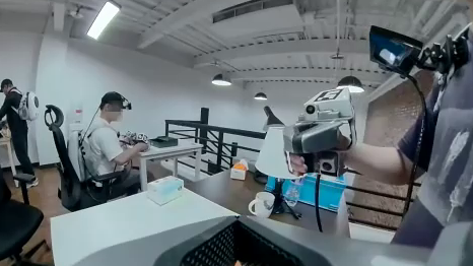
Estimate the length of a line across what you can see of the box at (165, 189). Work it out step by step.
Actual size ≈ 16.6 cm
Opposite edges: (147, 196), (183, 184)
Size in pixels = √((183 - 147)² + (196 - 184)²) = 38 px
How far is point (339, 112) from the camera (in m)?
0.220
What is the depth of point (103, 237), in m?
0.354
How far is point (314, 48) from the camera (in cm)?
242.6
